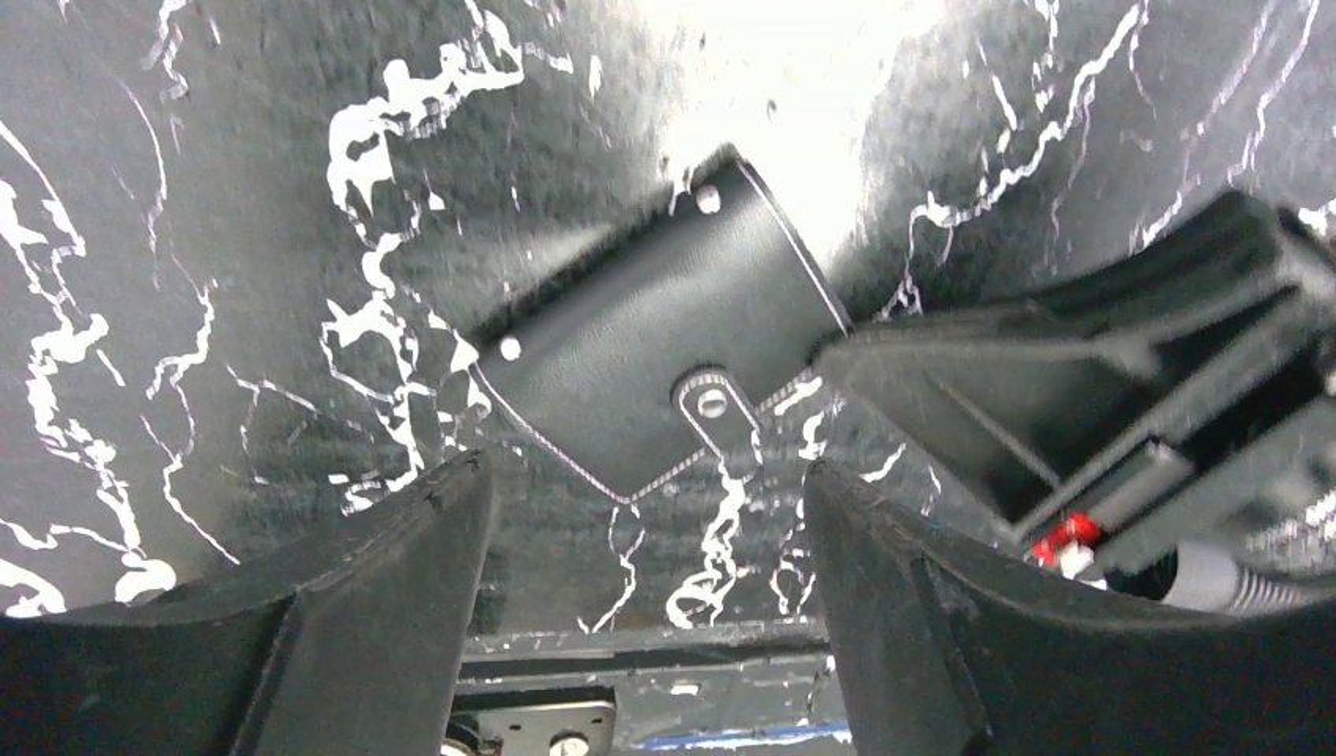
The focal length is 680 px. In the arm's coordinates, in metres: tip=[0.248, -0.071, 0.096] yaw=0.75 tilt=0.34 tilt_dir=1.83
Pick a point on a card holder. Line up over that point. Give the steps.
Card holder: at (646, 370)
Spot straight below the gripper: (609, 317)
Offset right in the picture ≈ 0.011 m
Offset up in the picture ≈ -0.020 m
Picture right, in the arm's axes = (cos(yaw), sin(yaw)) = (cos(0.75), sin(0.75)) = (0.732, 0.682)
Picture up, in the arm's axes = (-sin(yaw), cos(yaw)) = (-0.682, 0.732)
Move = offset right · picture right + offset up · picture up = 0.011 · (0.732, 0.682) + (-0.020) · (-0.682, 0.732) = (0.022, -0.007) m
New position = tip + move = (0.248, -0.071) + (0.022, -0.007) = (0.270, -0.078) m
Length of the move = √(0.022² + (-0.007)²) = 0.023 m
Lined up before moving (within 0.02 m)? 0.023 ≥ 0.02, so no
